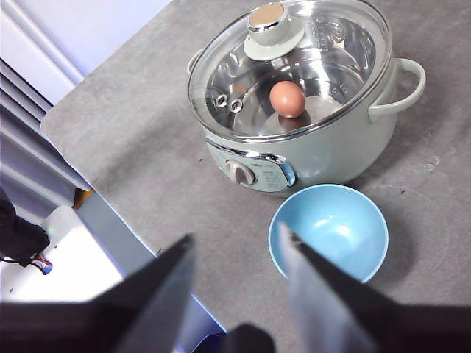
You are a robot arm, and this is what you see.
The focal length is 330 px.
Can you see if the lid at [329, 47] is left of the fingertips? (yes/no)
no
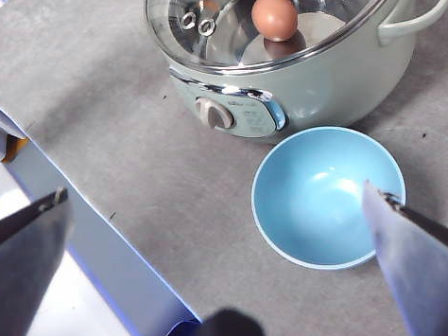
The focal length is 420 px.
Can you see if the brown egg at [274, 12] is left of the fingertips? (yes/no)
no
